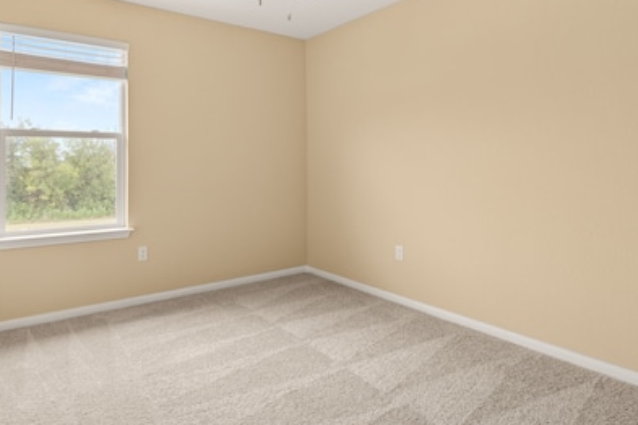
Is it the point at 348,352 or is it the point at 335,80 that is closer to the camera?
the point at 348,352

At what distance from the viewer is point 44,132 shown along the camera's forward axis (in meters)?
2.79

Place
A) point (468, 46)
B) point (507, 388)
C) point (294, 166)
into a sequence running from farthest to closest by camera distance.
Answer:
point (294, 166), point (468, 46), point (507, 388)

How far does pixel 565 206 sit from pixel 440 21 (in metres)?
1.58

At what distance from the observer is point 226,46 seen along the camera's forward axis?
12.3ft

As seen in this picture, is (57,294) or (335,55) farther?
(335,55)

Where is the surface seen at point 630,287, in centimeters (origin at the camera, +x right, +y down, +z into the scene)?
(164, 38, 265)

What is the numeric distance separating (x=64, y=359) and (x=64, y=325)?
1.87 feet

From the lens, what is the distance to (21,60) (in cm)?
261

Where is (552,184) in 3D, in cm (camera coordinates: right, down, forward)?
(140, -20, 285)

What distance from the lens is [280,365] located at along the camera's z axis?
8.49 ft

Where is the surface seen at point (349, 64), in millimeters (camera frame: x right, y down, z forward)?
(268, -1444, 3983)

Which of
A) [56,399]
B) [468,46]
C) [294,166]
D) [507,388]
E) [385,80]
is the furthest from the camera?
[294,166]

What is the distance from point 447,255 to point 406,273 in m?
0.41

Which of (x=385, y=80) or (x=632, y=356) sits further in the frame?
(x=385, y=80)

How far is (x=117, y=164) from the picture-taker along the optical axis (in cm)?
321

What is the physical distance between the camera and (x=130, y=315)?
3163mm

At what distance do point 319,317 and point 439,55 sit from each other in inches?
87.7

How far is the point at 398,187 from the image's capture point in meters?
3.72

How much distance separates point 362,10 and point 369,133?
43.3 inches

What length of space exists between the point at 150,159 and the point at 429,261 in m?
2.44

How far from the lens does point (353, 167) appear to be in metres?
4.07

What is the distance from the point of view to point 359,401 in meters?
2.28
